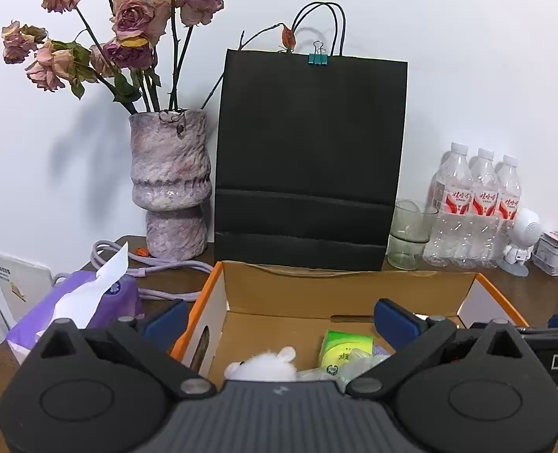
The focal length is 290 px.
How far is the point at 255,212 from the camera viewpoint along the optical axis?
1.369 ft

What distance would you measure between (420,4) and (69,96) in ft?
2.462

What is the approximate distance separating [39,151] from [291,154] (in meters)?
0.654

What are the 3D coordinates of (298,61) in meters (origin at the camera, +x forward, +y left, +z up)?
(0.356, -0.027, 0.228)

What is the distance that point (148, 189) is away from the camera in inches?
16.03

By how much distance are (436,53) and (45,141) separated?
0.876m

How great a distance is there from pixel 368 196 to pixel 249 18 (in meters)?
0.368

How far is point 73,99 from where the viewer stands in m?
0.492

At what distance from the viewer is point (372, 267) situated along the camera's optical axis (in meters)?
0.425

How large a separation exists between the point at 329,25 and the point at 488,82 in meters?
0.323

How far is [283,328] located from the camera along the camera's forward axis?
0.329 metres

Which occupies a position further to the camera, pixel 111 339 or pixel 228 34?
pixel 228 34

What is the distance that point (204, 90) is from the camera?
1.536 feet

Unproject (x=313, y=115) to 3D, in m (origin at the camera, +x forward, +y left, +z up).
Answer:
(0.372, -0.046, 0.150)

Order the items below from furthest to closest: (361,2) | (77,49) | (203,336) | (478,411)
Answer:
(361,2)
(77,49)
(203,336)
(478,411)

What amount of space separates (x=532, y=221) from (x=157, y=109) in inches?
27.60

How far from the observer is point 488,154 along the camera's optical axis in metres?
0.420

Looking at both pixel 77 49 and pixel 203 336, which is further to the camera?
pixel 77 49

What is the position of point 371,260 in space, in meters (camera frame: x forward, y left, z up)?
(0.422, -0.139, -0.051)

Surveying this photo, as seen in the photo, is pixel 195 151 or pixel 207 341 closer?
pixel 207 341

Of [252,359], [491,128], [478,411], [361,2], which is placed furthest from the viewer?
[491,128]

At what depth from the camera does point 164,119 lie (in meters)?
0.368

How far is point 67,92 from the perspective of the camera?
1.597 ft
